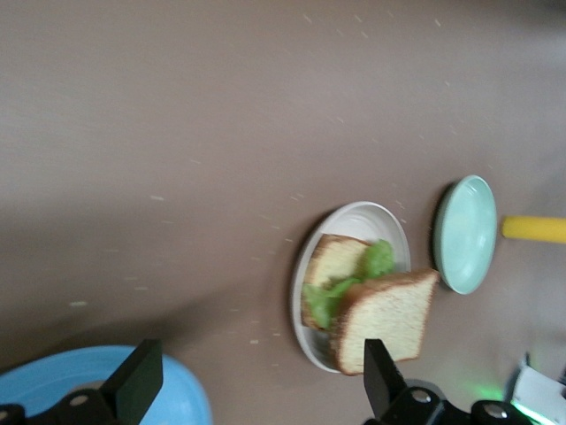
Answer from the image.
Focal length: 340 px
Input: farther from camera: the point at <200, 125> or the point at <26, 24>?
Output: the point at <200, 125>
Input: How far into the scene is the point at <80, 38>, counting from the camera? Roughly is fine. Don't use digits.
Output: two hundred thirty-three millimetres
Input: Report the depth value at the point at <3, 313>. Roughly is fine. Don't use digits.
Output: two hundred eighteen millimetres
Input: Checking: how far is the point at <320, 403> from my camera right now? Roughly is fine. Don't use digits.
Output: four hundred fourteen millimetres
Input: Check which of the point at <98, 329> and the point at <497, 390> is farther from the camera.
Output: the point at <497, 390>
